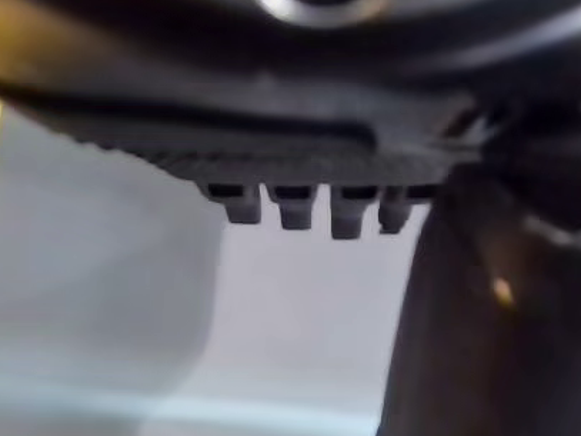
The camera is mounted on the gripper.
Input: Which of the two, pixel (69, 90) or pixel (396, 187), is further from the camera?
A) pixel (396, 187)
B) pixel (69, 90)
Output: A) pixel (396, 187)
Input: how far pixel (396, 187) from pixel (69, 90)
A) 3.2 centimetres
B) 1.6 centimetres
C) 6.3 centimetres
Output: C) 6.3 centimetres
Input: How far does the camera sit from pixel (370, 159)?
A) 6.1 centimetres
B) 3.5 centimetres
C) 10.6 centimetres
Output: A) 6.1 centimetres
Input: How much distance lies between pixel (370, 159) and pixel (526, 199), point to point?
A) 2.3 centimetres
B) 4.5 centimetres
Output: A) 2.3 centimetres
